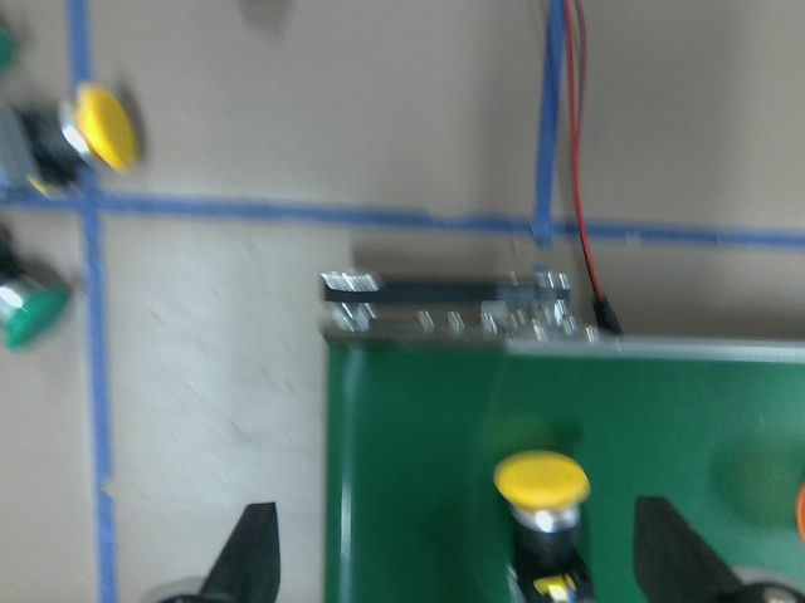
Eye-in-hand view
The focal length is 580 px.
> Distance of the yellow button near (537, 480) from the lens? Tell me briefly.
I'd estimate 26.7 centimeters.
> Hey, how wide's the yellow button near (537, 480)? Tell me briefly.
Looks like 2.6 centimeters.
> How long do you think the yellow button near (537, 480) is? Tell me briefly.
It comes to about 4.3 centimeters.
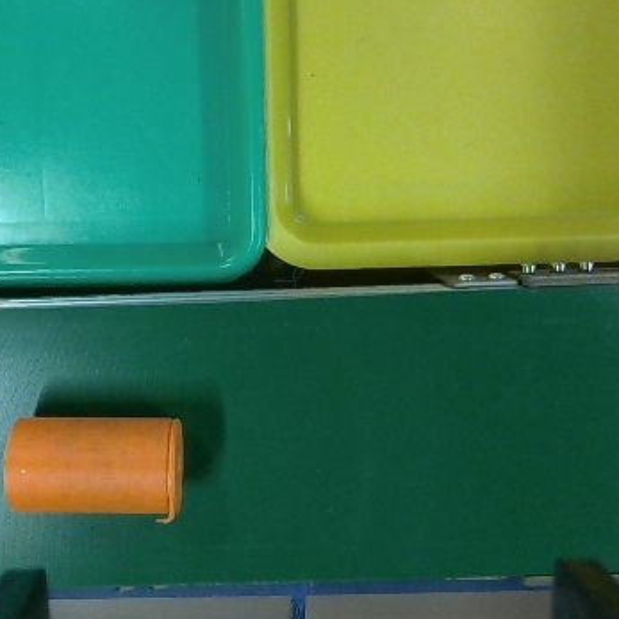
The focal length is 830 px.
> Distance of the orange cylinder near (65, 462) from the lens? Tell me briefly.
I'd estimate 40.1 centimeters.
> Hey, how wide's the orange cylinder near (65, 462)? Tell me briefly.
Looks like 4.6 centimeters.
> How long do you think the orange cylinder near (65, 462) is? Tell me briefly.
It comes to about 8.6 centimeters.
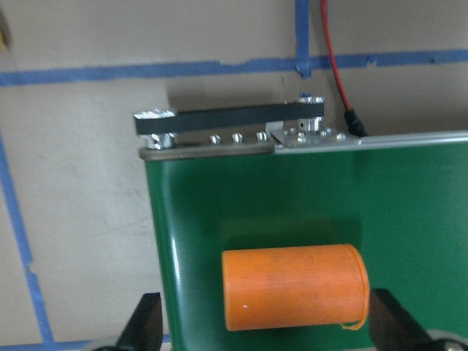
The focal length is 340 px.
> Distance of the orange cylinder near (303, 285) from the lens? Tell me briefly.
I'd estimate 19.4 centimeters.
